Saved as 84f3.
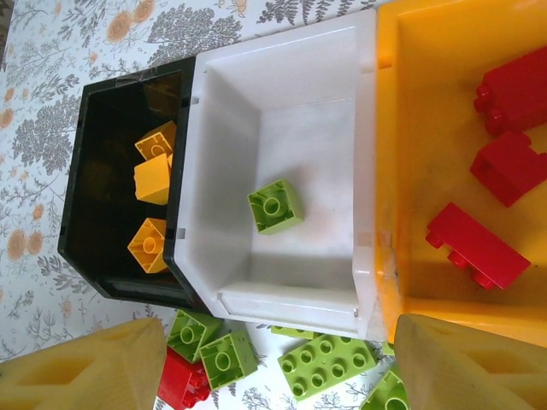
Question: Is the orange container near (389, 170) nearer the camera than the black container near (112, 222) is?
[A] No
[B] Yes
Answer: [B]

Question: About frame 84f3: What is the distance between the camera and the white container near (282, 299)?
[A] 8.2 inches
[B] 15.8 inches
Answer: [A]

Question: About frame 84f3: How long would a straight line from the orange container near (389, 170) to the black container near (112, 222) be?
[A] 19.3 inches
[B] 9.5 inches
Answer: [B]

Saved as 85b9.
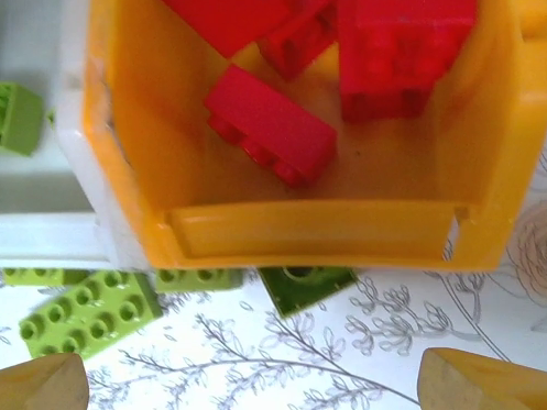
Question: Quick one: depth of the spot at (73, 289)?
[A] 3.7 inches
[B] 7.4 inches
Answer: [B]

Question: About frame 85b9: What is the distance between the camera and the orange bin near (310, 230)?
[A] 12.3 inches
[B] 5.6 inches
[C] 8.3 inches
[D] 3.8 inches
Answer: [B]

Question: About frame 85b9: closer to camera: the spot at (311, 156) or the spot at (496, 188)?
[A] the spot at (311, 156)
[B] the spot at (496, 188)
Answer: [B]

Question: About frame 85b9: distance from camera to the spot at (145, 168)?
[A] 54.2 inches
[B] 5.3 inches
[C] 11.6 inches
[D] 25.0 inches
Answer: [B]

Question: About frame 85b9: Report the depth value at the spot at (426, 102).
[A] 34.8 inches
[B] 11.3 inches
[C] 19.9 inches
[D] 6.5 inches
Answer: [D]

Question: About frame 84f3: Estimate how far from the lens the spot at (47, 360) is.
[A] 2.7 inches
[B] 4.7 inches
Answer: [A]

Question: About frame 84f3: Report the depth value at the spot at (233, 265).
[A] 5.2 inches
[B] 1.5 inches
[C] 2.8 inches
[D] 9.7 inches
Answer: [D]

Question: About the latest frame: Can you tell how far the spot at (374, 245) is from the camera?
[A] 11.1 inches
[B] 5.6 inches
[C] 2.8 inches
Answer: [B]

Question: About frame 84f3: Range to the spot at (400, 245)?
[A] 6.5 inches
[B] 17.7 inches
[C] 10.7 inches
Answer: [A]

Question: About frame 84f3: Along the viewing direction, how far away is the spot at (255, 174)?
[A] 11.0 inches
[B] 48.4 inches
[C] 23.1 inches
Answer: [A]

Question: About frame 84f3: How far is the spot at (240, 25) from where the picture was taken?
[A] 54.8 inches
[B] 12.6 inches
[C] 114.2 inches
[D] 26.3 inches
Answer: [B]

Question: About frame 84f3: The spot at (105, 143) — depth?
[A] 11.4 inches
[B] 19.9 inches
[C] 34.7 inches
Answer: [A]

